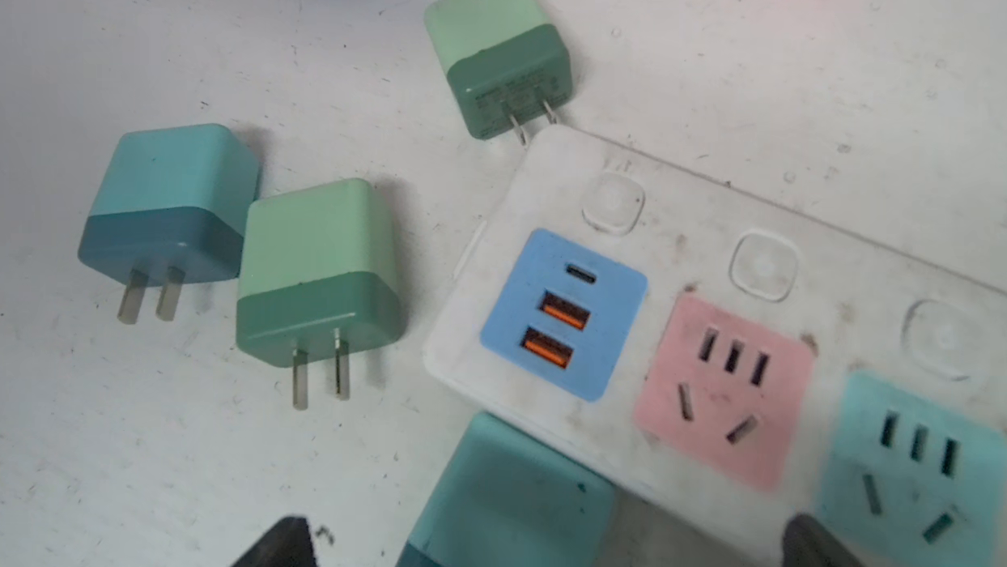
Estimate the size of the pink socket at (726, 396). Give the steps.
Actual span ≈ 3.4 cm
Edge pixels: (697, 460), (759, 324)
Span in the image = sqrt((759 - 697)^2 + (460 - 324)^2) = 149 px
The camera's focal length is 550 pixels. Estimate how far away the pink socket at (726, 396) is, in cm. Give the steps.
Distance from the camera = focal length * actual span / span in the image = 550 * 3.4 / 149 = 12.6 cm
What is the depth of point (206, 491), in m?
0.161
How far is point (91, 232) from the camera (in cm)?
17.0
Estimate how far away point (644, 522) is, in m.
0.146
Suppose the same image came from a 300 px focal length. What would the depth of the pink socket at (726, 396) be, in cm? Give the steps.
Distance from the camera = focal length * actual span / span in the image = 300 * 3.4 / 149 = 6.8 cm
